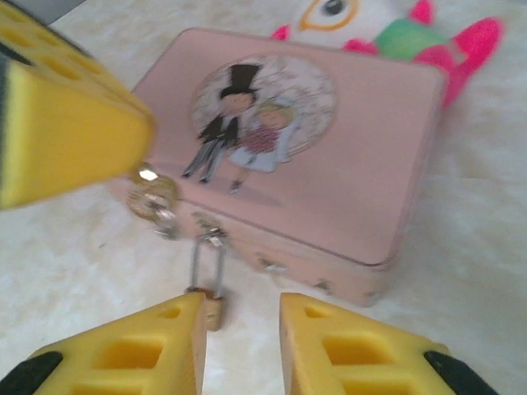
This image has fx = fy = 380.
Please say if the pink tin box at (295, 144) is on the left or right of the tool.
right
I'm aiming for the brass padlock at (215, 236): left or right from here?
left
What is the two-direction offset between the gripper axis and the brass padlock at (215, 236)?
1.8 centimetres left, 9.3 centimetres down
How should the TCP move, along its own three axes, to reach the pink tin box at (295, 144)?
3.9 centimetres right, 3.1 centimetres down, 18.6 centimetres forward
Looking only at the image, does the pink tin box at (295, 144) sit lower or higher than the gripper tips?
higher
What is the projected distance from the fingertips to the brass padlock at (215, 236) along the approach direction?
16.0 centimetres
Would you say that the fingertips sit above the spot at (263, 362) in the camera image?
yes
